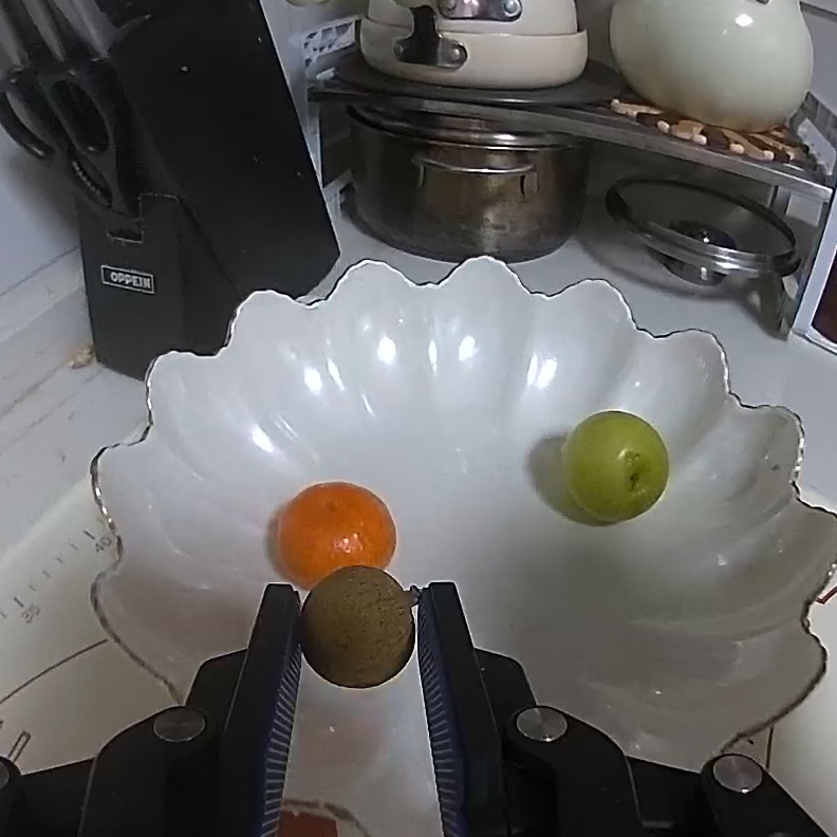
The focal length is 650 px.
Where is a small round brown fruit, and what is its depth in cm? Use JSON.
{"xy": [359, 626], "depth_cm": 11.1}
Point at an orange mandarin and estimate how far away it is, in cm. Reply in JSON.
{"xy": [336, 531], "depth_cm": 24.5}
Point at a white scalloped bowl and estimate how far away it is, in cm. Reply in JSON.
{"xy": [451, 376], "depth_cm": 33.6}
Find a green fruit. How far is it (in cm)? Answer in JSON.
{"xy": [614, 465], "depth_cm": 25.8}
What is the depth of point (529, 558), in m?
0.273
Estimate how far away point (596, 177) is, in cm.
51.3
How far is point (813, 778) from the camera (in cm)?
18.9
